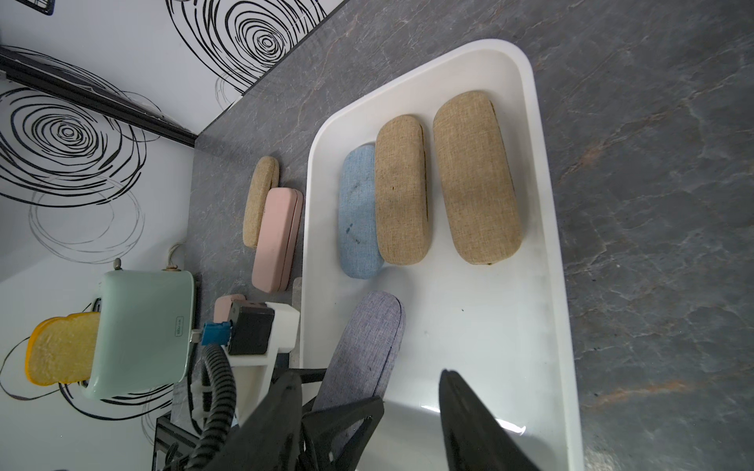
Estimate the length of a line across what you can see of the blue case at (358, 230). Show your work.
Real size ≈ 15.4 cm
Endpoints: (352, 151), (362, 278)
Size in the image = √((362 − 352)² + (278 − 151)²) = 127 px
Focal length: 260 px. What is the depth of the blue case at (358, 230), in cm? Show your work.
Distance = focal length × real size ÷ size in the image = 260 × 15.4 ÷ 127 = 31.5 cm
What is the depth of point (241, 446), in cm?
6.2
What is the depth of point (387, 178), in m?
0.293
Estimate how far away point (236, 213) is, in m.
0.576
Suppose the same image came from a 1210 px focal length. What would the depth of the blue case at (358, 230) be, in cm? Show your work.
Distance = focal length × real size ÷ size in the image = 1210 × 15.4 ÷ 127 = 146.7 cm
